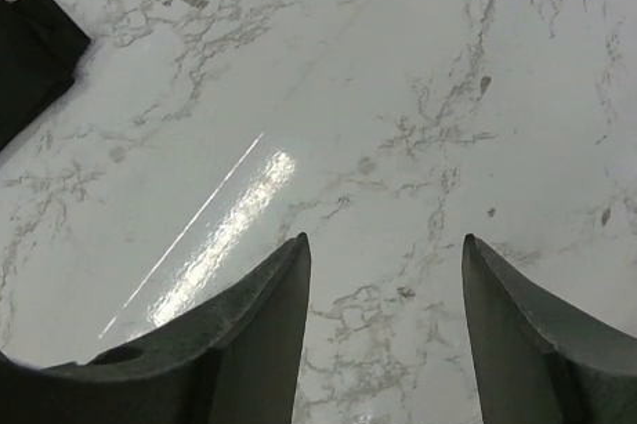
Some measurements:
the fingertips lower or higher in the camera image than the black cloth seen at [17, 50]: lower
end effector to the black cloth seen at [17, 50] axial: 26.5 centimetres
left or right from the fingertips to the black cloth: left
